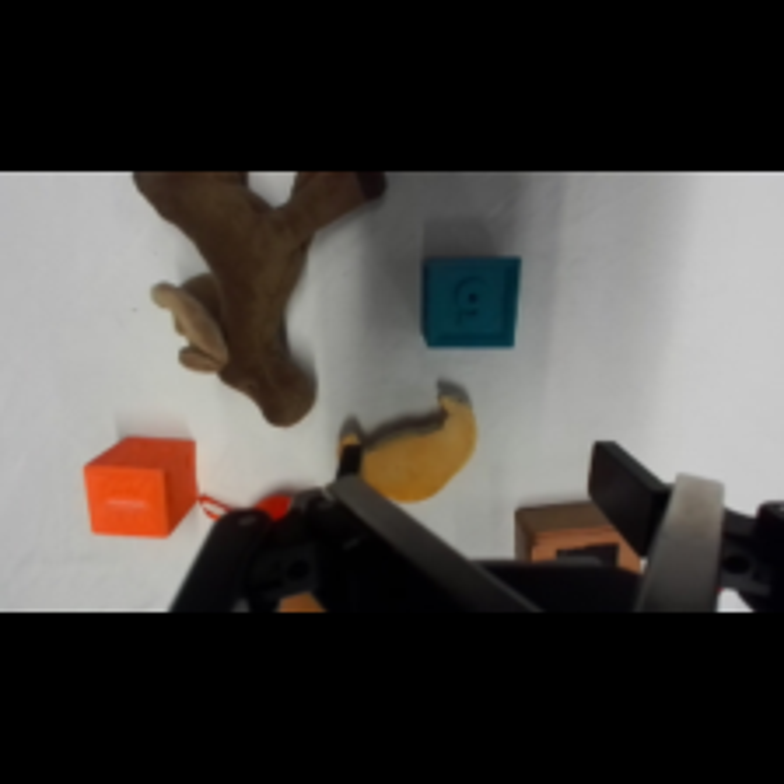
- the blue cube at (470, 302) width across: 6.0 cm
- the orange cube at (141, 484) distance to camera: 29.6 cm
- 3D distance between the blue cube at (470, 302) and the orange cube at (141, 484): 25.7 cm
